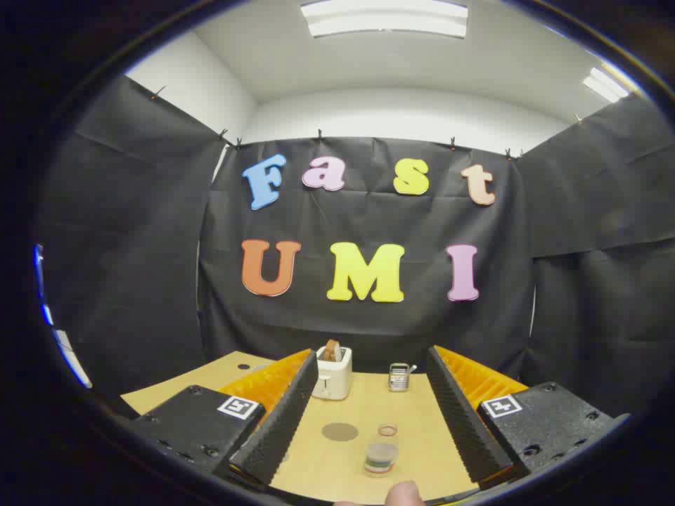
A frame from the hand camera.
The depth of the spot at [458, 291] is eight hundred ninety-three millimetres.
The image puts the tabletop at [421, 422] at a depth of four hundred fourteen millimetres.
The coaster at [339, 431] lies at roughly four hundred six millimetres from the camera.
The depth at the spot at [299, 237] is one thousand ninety-nine millimetres.
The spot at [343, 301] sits nine hundred seventy-six millimetres from the camera.
